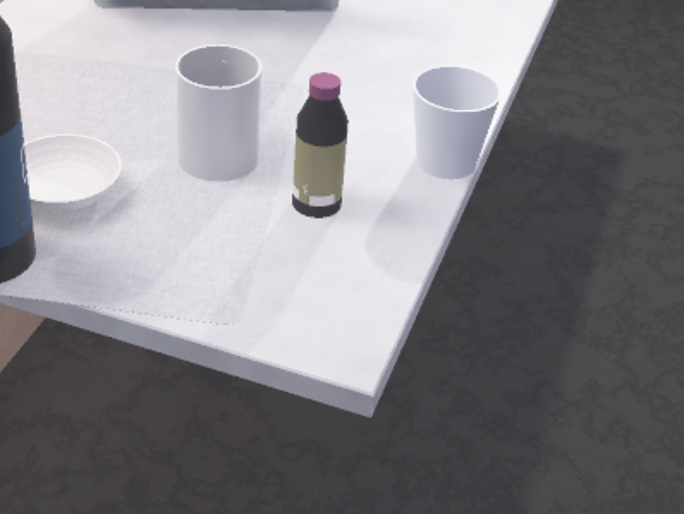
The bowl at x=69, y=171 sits 121 cm from the camera.
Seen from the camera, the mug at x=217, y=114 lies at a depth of 117 cm.
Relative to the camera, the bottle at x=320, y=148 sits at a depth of 113 cm.
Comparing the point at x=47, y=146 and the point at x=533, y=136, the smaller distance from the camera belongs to the point at x=47, y=146.
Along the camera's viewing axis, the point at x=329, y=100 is 111 cm out.
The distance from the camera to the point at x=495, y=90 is 123 cm.
